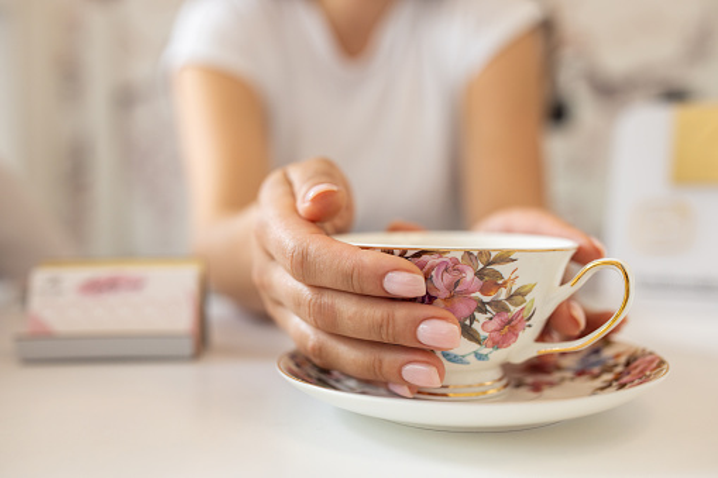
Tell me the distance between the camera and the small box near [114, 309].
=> About 48.4 centimetres.
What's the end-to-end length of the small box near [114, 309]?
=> About 8.8 centimetres.
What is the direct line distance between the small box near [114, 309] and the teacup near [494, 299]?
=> About 20.7 centimetres.
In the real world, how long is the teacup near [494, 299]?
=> About 11.3 centimetres.
